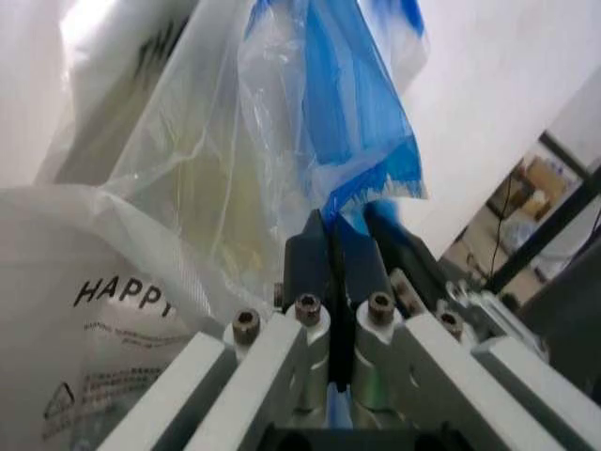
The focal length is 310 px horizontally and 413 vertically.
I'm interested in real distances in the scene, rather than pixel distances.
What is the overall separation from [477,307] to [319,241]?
13.0cm

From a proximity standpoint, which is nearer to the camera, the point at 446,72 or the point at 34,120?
the point at 34,120

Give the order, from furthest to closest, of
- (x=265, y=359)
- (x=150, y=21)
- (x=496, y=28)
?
(x=496, y=28) > (x=150, y=21) > (x=265, y=359)

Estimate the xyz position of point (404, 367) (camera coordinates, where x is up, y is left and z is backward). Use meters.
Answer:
(-0.027, -0.027, -0.079)

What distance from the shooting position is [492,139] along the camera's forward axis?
483mm

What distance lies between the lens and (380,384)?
8.9cm

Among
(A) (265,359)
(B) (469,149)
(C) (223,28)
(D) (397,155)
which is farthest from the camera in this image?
(B) (469,149)

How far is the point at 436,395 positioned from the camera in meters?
0.07

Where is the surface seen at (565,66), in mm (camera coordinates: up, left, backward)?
(177, -388, -442)

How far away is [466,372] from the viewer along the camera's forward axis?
0.07 meters

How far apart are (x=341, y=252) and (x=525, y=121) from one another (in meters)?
0.52

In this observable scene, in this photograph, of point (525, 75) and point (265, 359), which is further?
point (525, 75)

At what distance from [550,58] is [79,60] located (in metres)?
0.55

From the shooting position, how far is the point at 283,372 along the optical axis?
0.238 ft

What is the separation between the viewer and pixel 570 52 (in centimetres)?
43.0

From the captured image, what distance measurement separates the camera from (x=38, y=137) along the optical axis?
0.28 meters

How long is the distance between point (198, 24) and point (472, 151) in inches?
17.02

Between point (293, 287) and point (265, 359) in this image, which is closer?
point (265, 359)

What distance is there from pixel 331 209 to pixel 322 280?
1.52 inches

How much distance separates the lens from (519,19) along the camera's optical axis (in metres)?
0.38

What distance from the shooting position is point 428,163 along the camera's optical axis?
18.44 inches

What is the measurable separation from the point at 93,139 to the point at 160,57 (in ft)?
0.23

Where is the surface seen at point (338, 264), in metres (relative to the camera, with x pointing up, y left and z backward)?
(-0.010, -0.015, -0.113)
